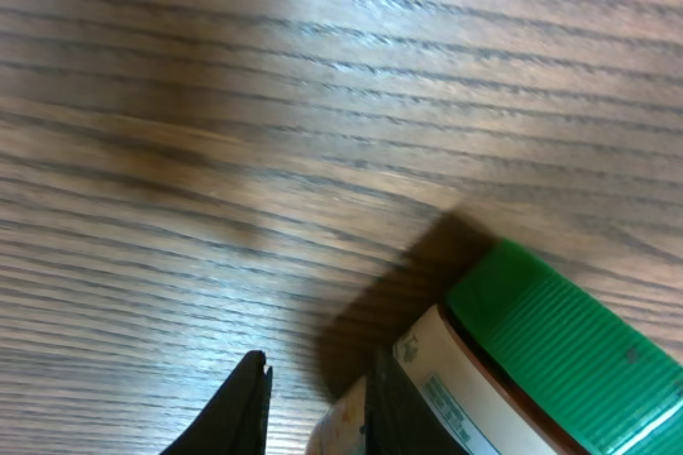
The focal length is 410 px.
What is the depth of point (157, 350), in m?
0.123
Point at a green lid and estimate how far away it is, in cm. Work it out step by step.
Location: (611, 387)
Opposite edges: (547, 411), (619, 320)
Apparent span = √((619 - 547)² + (411 - 320)²) = 116 px
True span ≈ 2.4 cm
Depth = focal length × true span / apparent span = 410 × 2.4 / 116 = 8.5 cm
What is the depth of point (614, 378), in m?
0.080
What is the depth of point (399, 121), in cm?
10.5
